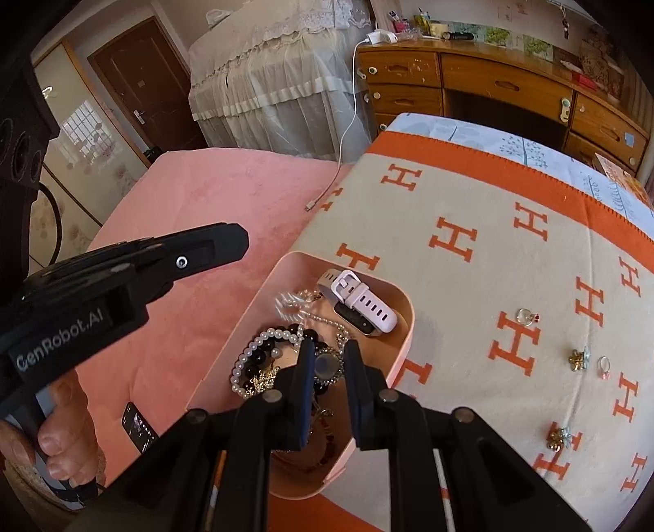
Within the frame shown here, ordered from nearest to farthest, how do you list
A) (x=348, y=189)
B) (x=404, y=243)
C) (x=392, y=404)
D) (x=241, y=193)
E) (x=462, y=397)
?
(x=392, y=404) → (x=462, y=397) → (x=404, y=243) → (x=348, y=189) → (x=241, y=193)

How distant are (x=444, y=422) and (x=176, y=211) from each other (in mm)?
913

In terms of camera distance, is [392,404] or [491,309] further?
[491,309]

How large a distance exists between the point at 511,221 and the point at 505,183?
69 mm

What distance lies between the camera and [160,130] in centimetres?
198.8

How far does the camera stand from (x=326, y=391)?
0.191 meters

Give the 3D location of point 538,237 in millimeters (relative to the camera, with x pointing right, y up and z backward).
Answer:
(232, 49, -199)

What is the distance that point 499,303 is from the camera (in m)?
0.187

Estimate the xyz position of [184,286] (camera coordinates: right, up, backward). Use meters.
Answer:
(-0.340, -0.011, -0.523)

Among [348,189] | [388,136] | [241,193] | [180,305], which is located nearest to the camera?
[348,189]

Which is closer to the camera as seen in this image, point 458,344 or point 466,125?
point 458,344

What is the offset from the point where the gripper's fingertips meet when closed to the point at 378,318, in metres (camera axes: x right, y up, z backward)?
(0.033, 0.011, -0.039)

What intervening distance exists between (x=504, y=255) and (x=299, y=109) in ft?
4.028

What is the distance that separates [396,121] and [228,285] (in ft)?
1.492

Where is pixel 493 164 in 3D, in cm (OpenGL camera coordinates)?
(23.3, 16.4, -26.5)

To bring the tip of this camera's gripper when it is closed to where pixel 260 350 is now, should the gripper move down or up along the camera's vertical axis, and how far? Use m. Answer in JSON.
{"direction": "down", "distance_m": 0.027}

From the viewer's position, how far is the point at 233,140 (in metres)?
1.544

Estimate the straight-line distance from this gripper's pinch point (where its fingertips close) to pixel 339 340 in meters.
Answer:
0.085

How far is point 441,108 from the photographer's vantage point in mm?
740

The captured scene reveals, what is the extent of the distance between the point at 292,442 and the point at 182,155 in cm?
143.9

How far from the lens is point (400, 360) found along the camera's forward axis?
0.537 ft

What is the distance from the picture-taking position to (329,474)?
0.400ft

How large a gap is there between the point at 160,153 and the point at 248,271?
2.524 metres

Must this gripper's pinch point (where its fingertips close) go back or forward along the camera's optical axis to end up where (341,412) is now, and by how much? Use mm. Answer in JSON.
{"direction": "forward", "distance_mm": 50}

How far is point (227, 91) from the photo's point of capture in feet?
3.733

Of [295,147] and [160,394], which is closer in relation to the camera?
[160,394]

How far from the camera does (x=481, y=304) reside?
192 mm
